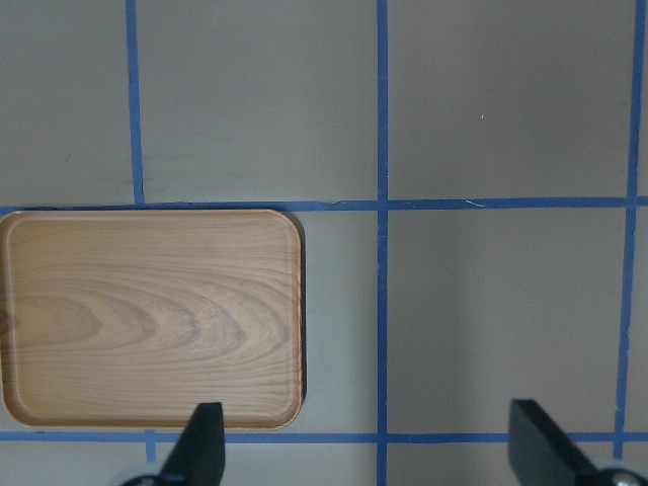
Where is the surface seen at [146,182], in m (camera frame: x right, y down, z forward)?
(-0.181, -0.062, 0.471)

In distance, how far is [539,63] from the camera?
17.74 inches

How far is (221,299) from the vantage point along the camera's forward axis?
0.478 m

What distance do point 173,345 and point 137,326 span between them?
0.042 meters

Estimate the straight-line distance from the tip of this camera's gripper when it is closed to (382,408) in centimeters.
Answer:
34.6

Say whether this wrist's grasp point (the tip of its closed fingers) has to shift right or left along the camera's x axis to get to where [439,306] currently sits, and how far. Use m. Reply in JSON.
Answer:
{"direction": "right", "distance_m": 0.102}

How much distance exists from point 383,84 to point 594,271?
0.918 feet

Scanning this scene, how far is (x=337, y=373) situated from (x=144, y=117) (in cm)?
32.2

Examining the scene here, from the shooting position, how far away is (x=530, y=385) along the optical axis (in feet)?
1.570

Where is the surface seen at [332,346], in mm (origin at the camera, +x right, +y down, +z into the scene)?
(6, 104, 480)

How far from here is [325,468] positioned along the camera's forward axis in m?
0.492

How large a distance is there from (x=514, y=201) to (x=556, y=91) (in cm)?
11.2

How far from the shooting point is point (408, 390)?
48.2 cm

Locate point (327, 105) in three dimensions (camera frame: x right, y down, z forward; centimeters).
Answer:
(0.1, -13.6, 46.0)

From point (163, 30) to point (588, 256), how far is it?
473 millimetres

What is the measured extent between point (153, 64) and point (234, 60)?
3.15 inches

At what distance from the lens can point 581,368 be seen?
0.475m

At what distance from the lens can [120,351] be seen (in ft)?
1.593

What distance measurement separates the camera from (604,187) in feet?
1.506

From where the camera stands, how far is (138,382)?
0.488 metres

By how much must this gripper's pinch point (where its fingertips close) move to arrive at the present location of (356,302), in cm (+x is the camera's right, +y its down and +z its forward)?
(1.8, 0.1, 31.5)

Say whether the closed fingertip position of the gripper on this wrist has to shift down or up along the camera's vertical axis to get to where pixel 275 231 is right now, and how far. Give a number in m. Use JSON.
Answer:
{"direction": "up", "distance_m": 0.071}

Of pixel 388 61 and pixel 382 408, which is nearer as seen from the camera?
pixel 388 61
